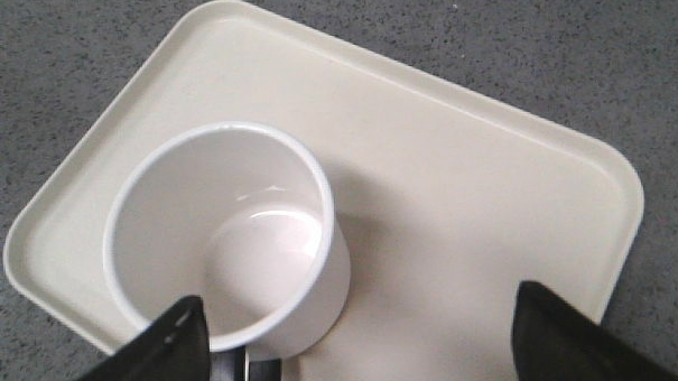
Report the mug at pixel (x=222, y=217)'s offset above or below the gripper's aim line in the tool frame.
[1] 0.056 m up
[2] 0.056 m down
2
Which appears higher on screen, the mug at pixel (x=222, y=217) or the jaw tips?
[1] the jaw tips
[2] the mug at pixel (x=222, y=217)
2
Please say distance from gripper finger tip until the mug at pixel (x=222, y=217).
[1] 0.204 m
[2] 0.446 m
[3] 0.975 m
1
